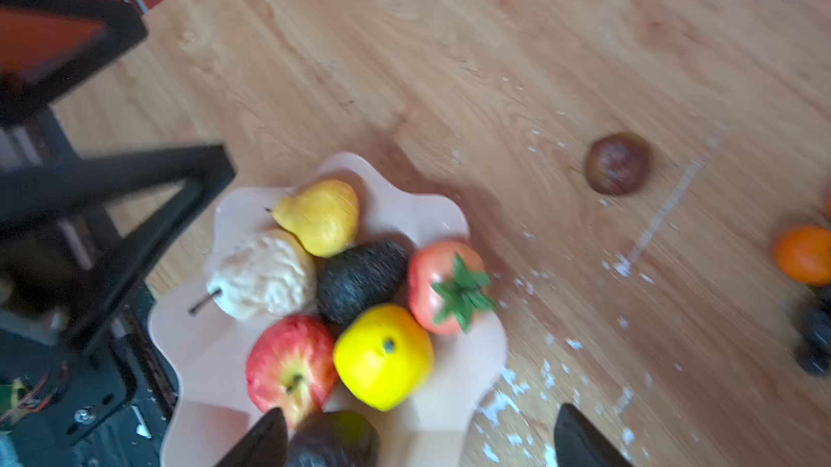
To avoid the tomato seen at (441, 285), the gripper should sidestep left.
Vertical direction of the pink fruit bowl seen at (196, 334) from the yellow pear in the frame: down
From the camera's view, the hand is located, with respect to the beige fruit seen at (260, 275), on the right.
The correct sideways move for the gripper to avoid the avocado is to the right.
